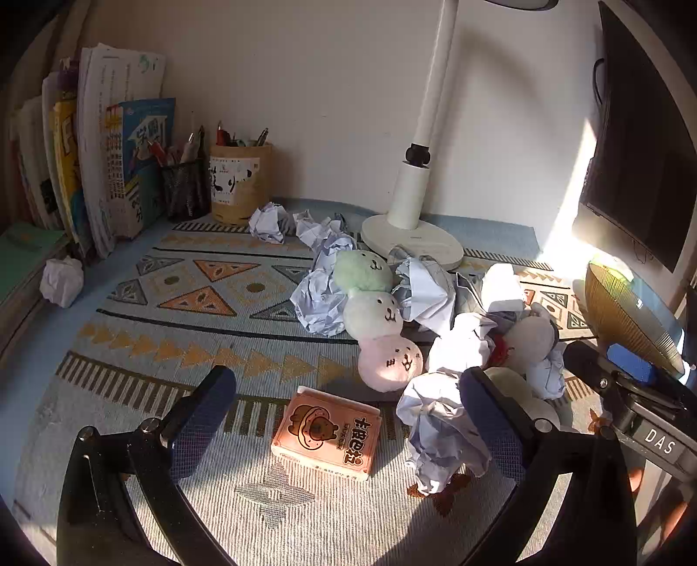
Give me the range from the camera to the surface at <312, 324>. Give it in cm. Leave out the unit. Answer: 21.1
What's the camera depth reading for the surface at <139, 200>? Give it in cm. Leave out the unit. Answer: 30.2
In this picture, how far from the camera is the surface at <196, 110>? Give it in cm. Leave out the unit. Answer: 32.3
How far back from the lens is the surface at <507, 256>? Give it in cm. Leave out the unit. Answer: 43.3
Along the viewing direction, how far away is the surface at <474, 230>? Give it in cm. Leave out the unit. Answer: 45.9
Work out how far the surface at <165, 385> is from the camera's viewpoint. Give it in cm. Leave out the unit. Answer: 15.3
